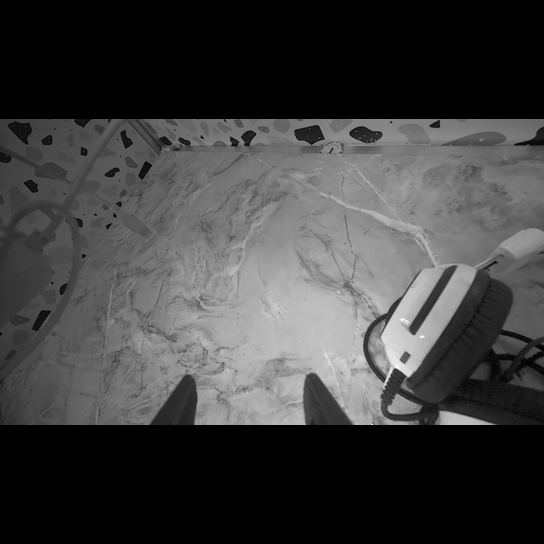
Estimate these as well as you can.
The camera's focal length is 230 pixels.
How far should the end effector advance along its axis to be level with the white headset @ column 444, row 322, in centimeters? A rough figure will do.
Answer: 5
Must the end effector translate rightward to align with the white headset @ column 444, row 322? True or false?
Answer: true
